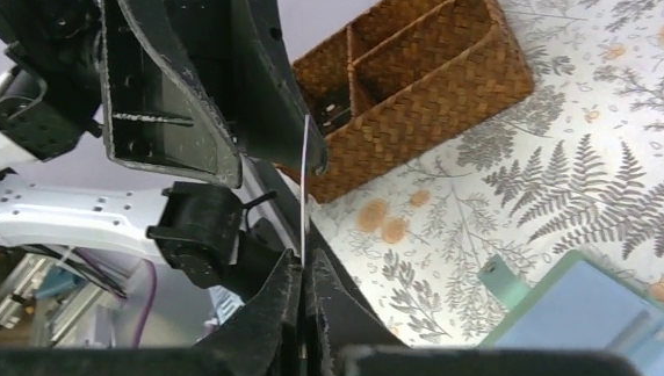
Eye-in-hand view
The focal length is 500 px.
The surface at (332, 123) has a depth from the camera of 63.9 cm.
Between the surface at (273, 188) and the surface at (189, 22), the nearer to the camera turns out to be the surface at (189, 22).
Between the surface at (591, 45) and the surface at (352, 24), the one that comes first in depth is the surface at (591, 45).
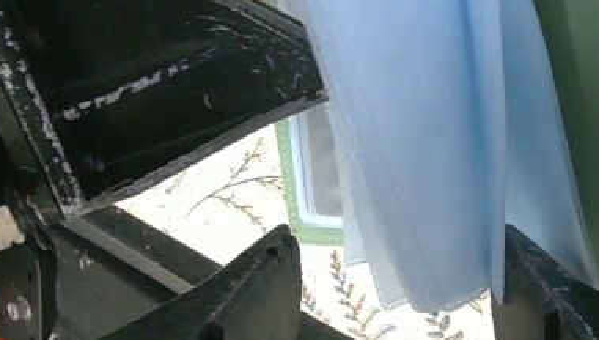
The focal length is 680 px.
The surface at (400, 66) has a depth from the camera of 13.0 cm.
Between the surface at (505, 326) and the surface at (535, 290), the nearer to the camera turns out to be the surface at (535, 290).
Between the surface at (33, 208) and the surface at (488, 48), the one that comes first in depth is the surface at (488, 48).
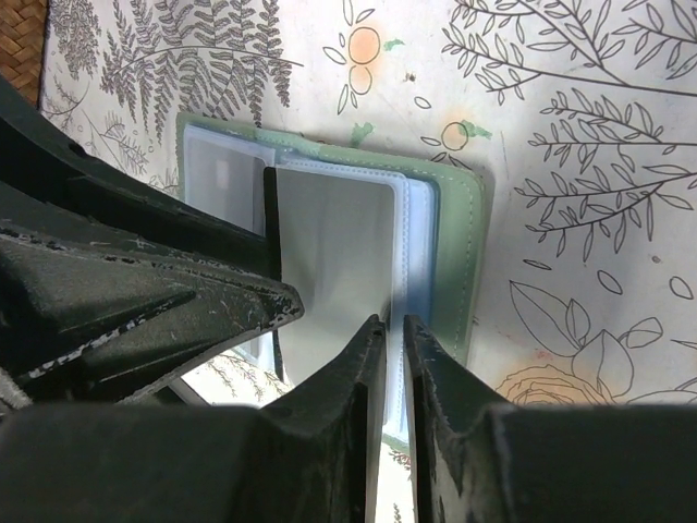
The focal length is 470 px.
The surface at (278, 183) has a depth from the camera of 17.3 cm.
Between the surface at (215, 324) and the surface at (20, 61), the nearer to the camera turns out to be the surface at (215, 324).
Between the surface at (632, 215) and the surface at (295, 23), the one that comes first in depth is the surface at (632, 215).
